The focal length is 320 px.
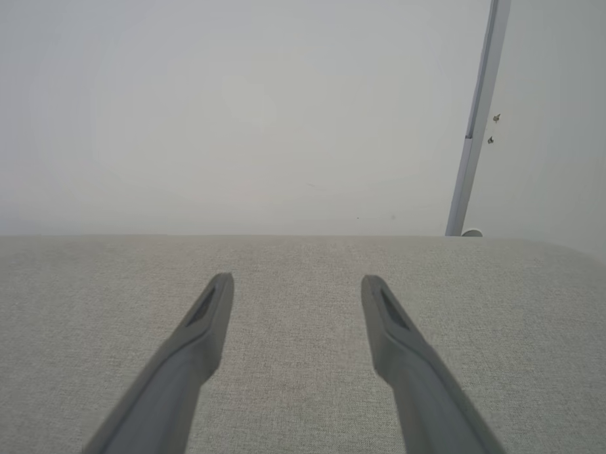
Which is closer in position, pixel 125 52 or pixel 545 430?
pixel 545 430

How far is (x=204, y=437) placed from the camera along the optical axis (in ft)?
0.68

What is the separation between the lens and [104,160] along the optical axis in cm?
55.9

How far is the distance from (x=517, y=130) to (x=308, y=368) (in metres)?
0.57

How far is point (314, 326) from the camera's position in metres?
0.28

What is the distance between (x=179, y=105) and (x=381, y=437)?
20.24 inches

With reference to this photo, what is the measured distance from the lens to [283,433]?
0.683 ft

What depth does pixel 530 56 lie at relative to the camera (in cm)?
51.8

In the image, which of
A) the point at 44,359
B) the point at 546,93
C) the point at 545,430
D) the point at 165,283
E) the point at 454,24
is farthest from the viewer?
the point at 546,93

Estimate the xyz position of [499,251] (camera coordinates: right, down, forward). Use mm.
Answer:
(242, 30, 406)

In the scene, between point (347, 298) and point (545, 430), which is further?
point (347, 298)

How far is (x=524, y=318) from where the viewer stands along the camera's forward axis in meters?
0.29

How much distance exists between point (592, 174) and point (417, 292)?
1.751ft

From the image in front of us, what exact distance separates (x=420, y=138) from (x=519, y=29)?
21.9 centimetres

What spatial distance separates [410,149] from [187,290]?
0.41m

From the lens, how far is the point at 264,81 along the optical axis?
0.50 metres

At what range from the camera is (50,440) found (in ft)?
0.68

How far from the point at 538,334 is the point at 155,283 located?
0.36 meters

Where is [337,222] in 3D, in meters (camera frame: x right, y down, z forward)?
(0.064, -0.008, 0.604)

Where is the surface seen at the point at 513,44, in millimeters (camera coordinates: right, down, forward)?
(331, -287, 510)

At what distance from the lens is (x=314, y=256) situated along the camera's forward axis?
38.8 centimetres

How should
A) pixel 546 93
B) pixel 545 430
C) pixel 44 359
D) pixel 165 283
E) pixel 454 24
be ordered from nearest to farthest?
pixel 545 430 < pixel 44 359 < pixel 165 283 < pixel 454 24 < pixel 546 93
